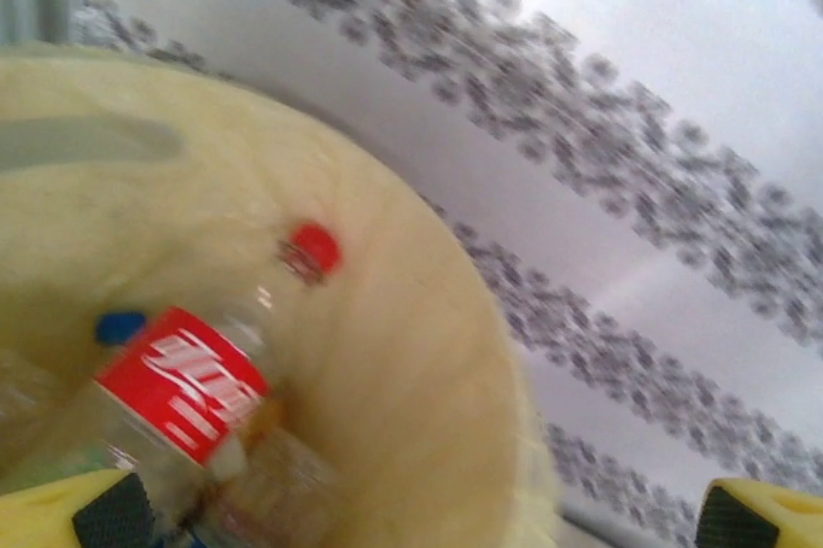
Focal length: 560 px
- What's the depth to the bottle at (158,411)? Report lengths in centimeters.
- Approximately 23.1 cm.
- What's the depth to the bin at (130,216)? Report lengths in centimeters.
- Approximately 29.2 cm.
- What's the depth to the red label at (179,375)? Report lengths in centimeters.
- Approximately 23.6 cm.
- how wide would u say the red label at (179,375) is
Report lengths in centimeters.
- Somewhere near 5.8 cm.
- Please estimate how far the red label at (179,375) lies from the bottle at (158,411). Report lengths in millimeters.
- They're about 16 mm apart.
